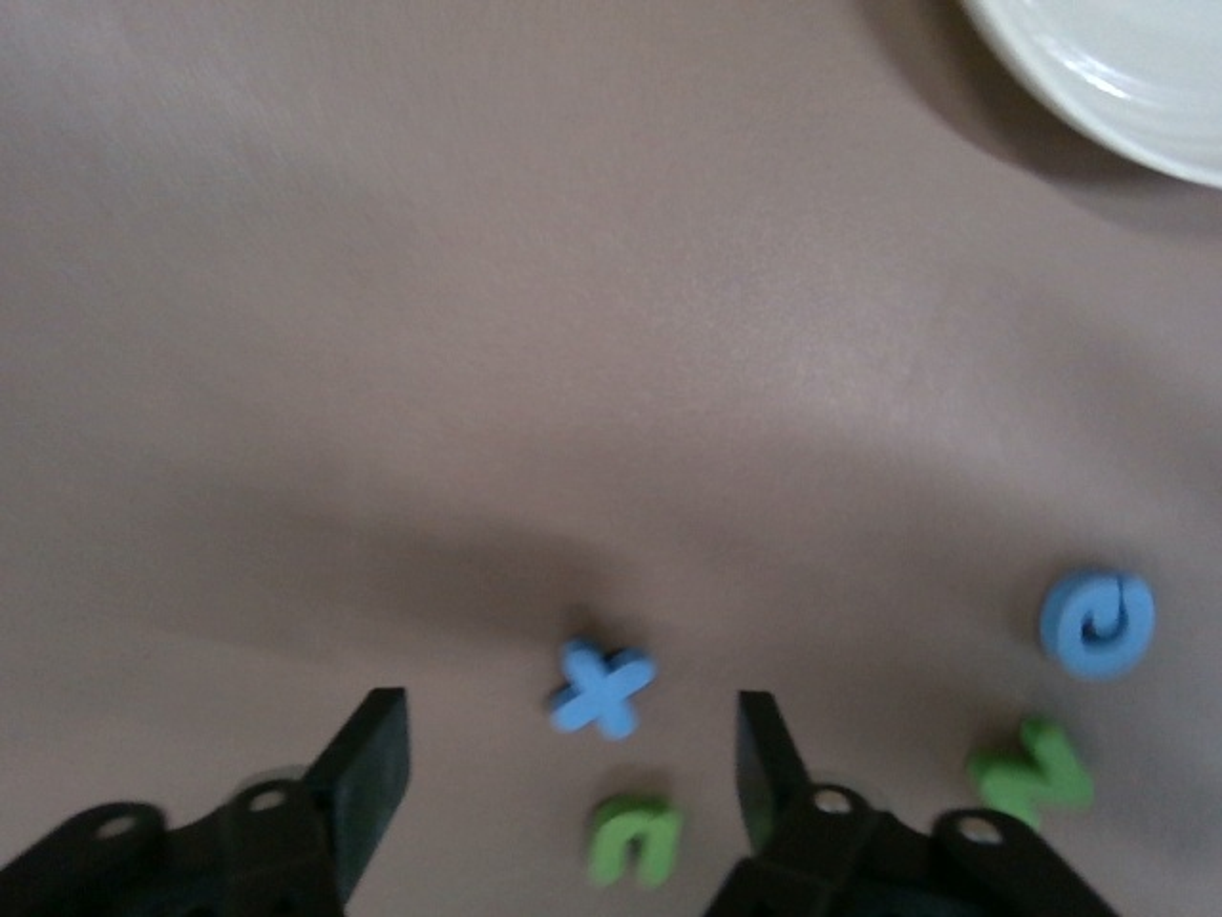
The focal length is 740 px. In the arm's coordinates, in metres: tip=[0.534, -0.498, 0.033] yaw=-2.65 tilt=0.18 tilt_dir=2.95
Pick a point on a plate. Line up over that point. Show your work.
Plate: pixel (1127, 67)
Going straight down, the gripper lands at: (558, 662)
Error right in the image ≈ 0.141 m
Error up in the image ≈ 0.150 m
Image right, in the arm's axes = (cos(yaw), sin(yaw)) = (cos(-2.65), sin(-2.65)) = (-0.882, -0.472)
Image up, in the arm's axes = (-sin(yaw), cos(yaw)) = (0.472, -0.882)
Move = error right × image right + error up × image up = 0.141 × (-0.882, -0.472) + 0.150 × (0.472, -0.882) = (-0.054, -0.199) m
Goal = tip + move = (0.534, -0.498) + (-0.054, -0.199) = (0.480, -0.697) m
Length of the move = √((-0.054)² + (-0.199)²) = 0.206 m
Lined up already (within 0.02 m)? 0.206 ≥ 0.02, so no
